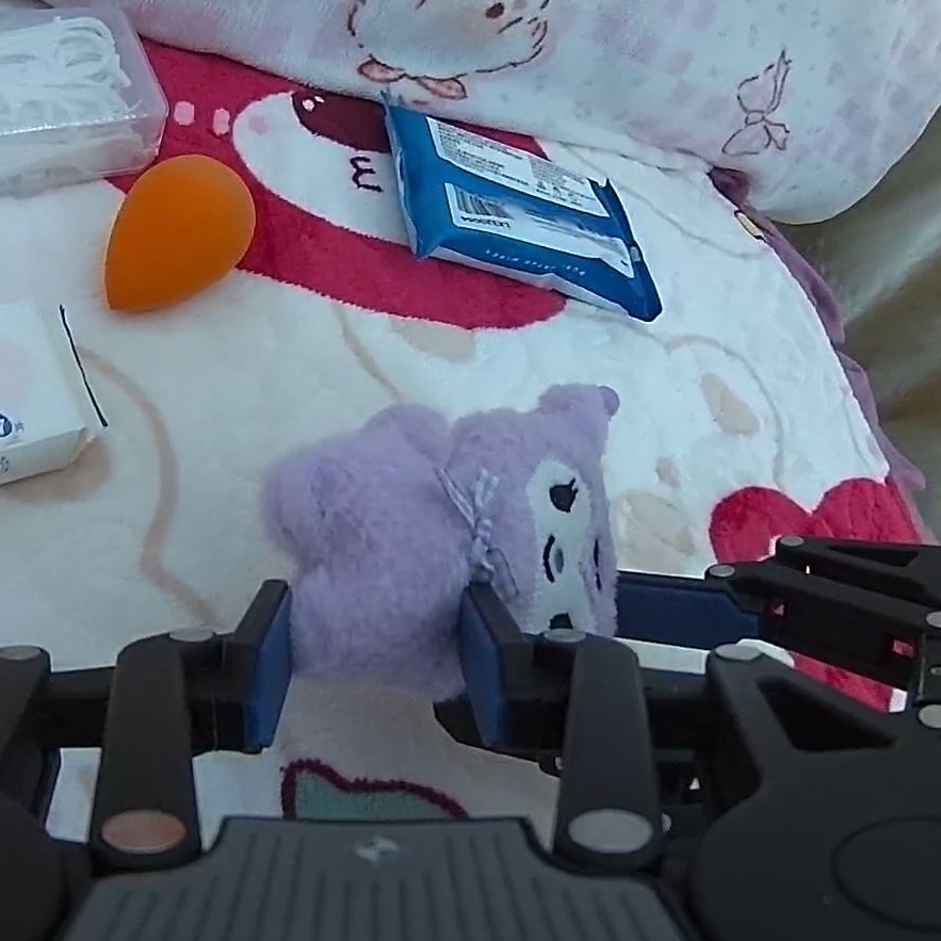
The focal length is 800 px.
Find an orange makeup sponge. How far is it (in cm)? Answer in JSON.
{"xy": [178, 239], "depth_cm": 22.1}
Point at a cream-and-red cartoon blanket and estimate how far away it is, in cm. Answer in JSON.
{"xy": [173, 505], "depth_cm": 20.8}
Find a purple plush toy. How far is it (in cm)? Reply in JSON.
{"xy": [439, 537], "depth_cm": 14.9}
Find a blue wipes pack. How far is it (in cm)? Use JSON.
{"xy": [514, 207], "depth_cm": 30.6}
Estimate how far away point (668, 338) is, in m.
0.343
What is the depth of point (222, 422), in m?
0.225
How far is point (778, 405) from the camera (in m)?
0.358
